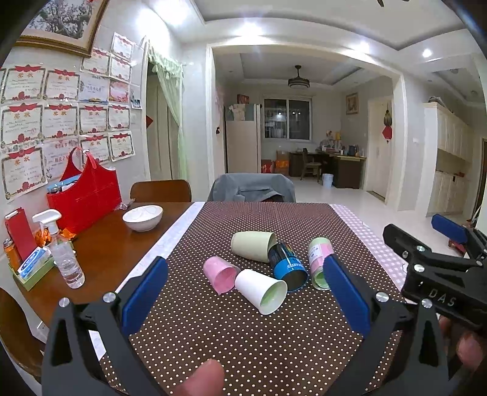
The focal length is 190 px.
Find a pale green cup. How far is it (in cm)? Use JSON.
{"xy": [253, 244], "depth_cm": 45.0}
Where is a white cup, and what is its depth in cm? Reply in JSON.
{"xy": [262, 291], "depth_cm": 29.6}
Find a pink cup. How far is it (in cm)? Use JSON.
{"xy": [220, 273], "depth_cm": 36.1}
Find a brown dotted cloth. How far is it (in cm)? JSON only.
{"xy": [243, 335], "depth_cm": 26.6}
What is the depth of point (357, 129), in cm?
359.2
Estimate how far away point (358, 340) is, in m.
0.219
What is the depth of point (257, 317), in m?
0.304
